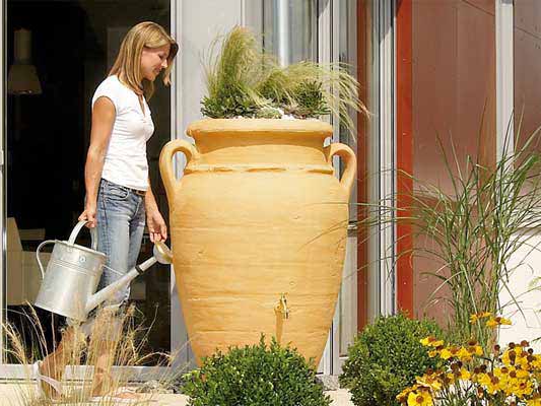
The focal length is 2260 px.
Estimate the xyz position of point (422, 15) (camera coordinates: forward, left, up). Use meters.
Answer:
(11.89, -0.80, 0.99)

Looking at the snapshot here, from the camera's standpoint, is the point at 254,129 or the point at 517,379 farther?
the point at 254,129

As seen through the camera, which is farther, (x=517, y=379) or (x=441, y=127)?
(x=441, y=127)

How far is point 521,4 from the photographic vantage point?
14.3 meters

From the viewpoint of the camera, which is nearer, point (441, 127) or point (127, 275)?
point (127, 275)

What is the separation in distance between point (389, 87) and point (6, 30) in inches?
85.7

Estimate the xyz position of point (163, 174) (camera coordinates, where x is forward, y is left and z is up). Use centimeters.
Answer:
(866, 41, 11)

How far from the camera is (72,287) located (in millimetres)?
8451

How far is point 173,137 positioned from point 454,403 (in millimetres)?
3736

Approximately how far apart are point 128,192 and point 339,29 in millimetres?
2044

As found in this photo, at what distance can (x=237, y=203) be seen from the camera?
8.30 metres

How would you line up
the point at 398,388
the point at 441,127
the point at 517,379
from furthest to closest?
the point at 441,127
the point at 398,388
the point at 517,379

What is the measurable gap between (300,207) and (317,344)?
58 cm

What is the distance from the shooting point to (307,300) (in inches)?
332

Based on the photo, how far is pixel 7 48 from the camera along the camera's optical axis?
1027cm

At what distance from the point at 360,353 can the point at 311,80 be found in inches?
50.1

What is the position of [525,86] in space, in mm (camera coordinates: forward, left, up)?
(14497, -1639, 748)

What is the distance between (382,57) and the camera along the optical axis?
451 inches

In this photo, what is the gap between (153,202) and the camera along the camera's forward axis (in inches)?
360

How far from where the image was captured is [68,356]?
7848 millimetres

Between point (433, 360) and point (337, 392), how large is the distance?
185 cm

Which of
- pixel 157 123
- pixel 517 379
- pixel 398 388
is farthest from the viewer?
pixel 157 123

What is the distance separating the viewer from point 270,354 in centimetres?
684
